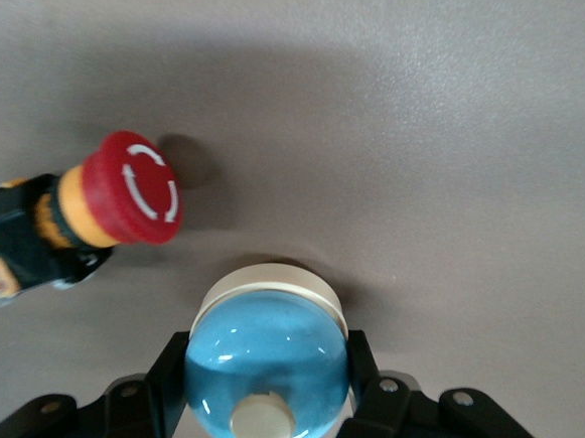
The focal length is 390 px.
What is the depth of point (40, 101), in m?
0.138
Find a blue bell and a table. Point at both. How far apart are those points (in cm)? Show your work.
Blue bell: at (266, 355), depth ≈ 11.8 cm
Table: at (423, 114), depth ≈ 13.5 cm
Difference in the image plane ≈ 9.4 cm
Depth difference = 13.5 − 11.8 = 1.7 cm
Distance = √(difference in the image plane² + depth difference²) = √(9.4² + 1.7²) = 9.6 cm
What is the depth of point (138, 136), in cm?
13.3
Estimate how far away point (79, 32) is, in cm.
13.1
